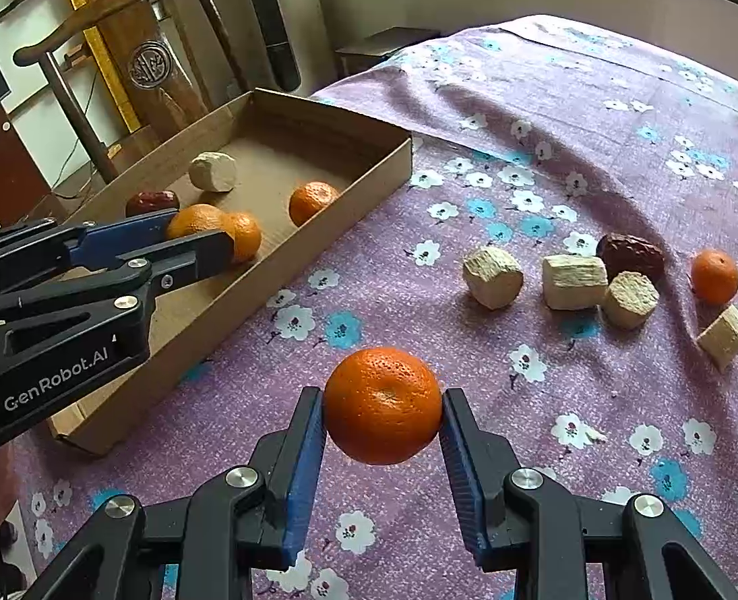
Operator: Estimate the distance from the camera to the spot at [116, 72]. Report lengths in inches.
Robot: 57.1 inches
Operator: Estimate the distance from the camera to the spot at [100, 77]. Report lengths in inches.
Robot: 56.8 inches
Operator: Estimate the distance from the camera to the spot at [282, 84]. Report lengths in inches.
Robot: 68.1 inches
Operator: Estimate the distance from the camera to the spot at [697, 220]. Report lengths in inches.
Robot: 8.9 inches
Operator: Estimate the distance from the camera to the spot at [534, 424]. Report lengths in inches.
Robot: 6.9 inches
